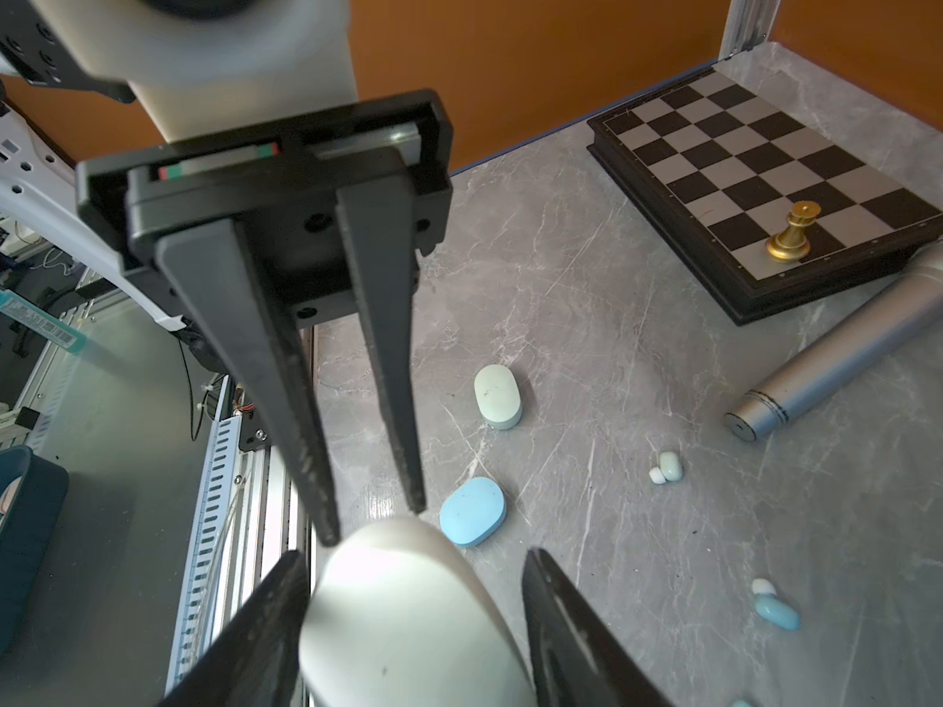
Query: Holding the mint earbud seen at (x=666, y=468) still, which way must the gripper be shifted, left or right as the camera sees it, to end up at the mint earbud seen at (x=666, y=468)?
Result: Right
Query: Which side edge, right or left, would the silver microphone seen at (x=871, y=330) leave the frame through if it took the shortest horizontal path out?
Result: Right
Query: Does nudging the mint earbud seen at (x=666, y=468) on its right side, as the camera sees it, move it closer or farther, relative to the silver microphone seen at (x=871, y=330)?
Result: Farther
